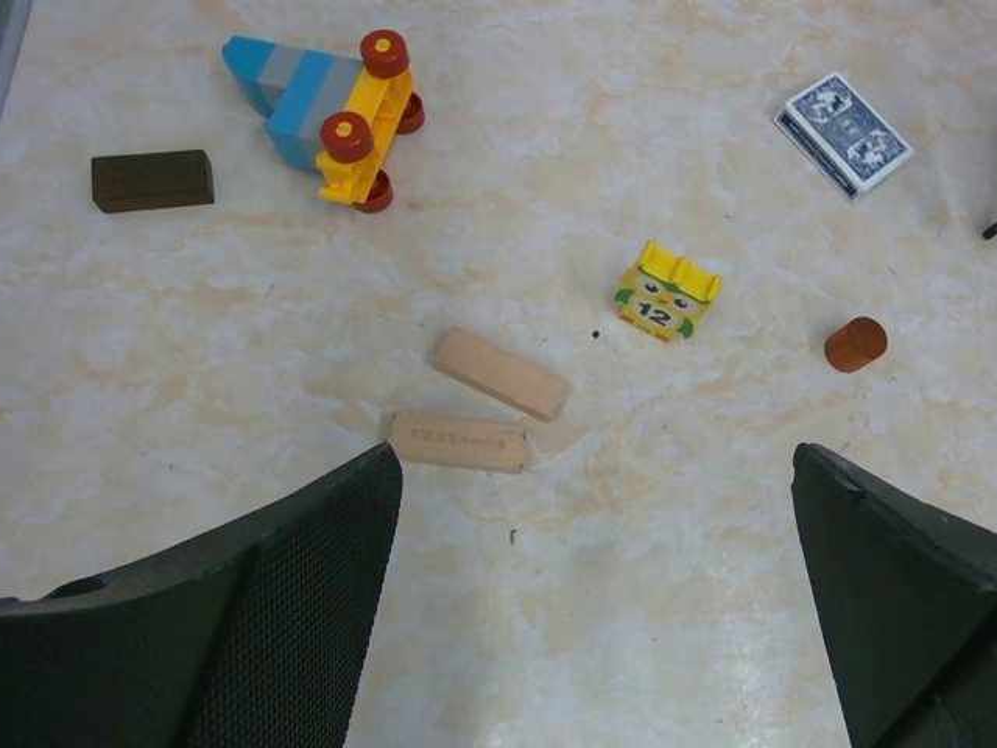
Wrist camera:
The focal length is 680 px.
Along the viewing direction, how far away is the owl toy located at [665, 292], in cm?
around 38.2 cm
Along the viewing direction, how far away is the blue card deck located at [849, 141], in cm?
around 49.8 cm
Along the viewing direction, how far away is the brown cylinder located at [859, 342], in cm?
around 42.7 cm
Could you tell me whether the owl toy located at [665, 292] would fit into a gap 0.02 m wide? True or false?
false
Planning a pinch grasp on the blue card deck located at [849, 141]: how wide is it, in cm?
around 8.9 cm
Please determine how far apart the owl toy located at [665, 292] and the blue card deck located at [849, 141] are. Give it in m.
around 0.227 m
